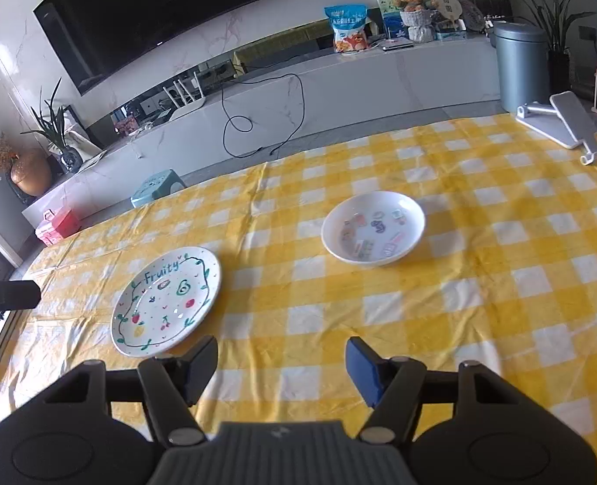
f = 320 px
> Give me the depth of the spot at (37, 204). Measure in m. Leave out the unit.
1.81
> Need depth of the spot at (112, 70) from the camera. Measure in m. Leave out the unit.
1.38
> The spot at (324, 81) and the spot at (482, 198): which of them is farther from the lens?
spot at (324, 81)
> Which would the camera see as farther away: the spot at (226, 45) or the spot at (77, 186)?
spot at (77, 186)
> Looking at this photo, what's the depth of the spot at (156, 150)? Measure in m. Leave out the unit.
1.56
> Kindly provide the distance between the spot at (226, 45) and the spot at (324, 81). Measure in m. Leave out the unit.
0.57
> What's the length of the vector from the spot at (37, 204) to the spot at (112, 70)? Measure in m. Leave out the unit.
1.18
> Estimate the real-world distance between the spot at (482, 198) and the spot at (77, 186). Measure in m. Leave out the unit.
2.15
